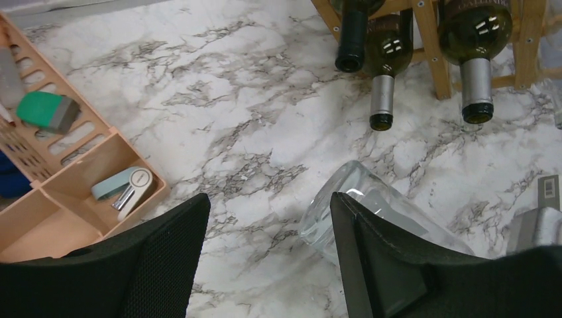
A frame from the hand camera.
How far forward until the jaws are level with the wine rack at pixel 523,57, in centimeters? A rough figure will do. 27
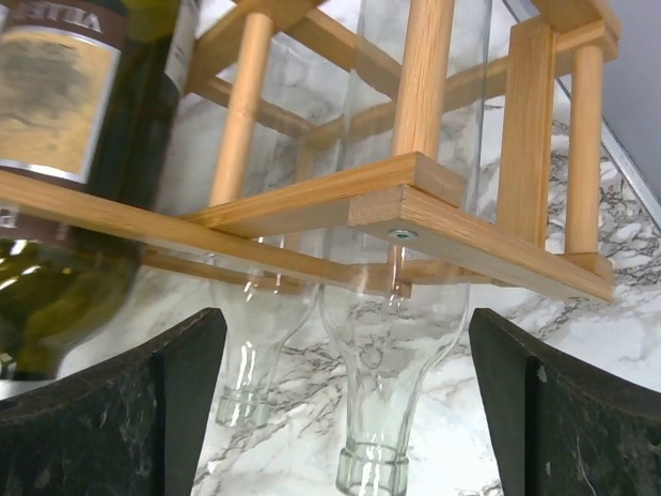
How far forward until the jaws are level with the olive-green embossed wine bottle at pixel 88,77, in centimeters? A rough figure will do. 9
